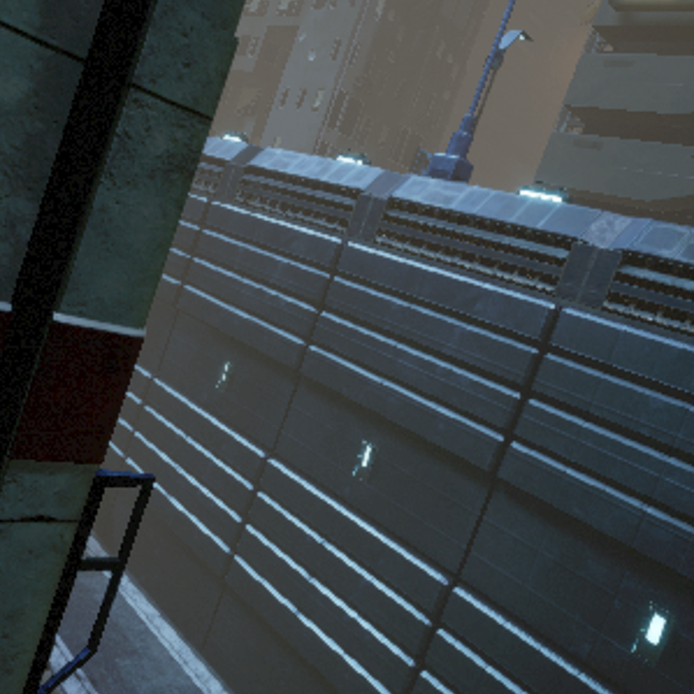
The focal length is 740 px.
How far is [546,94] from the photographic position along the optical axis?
3238 inches

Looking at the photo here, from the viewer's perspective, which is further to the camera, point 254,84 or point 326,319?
point 254,84

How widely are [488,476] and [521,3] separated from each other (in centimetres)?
7058

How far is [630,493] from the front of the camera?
1423 centimetres

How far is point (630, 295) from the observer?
1495 cm

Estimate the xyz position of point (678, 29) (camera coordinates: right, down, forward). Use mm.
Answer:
(11095, -10965, 26968)

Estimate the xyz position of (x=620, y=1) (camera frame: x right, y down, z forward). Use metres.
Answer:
(9.48, -12.35, 27.60)

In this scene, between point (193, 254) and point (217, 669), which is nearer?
point (217, 669)

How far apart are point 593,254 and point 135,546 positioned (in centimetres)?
1594

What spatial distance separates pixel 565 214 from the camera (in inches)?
648

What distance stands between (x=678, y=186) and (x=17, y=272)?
25.2 metres

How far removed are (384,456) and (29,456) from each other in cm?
1278

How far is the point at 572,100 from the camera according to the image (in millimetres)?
28769

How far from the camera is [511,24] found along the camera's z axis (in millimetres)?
74469

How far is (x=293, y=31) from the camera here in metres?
45.0

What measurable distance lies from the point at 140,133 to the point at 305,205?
15854mm

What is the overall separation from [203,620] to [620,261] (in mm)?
14112

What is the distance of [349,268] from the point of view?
18854mm

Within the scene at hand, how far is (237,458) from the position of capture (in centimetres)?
2038

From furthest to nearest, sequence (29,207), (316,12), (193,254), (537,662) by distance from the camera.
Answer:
1. (316,12)
2. (193,254)
3. (537,662)
4. (29,207)

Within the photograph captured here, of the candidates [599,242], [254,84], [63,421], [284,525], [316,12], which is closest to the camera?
[63,421]

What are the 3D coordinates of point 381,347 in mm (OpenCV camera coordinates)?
(699, -41, 17845)

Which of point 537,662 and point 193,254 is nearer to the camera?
point 537,662
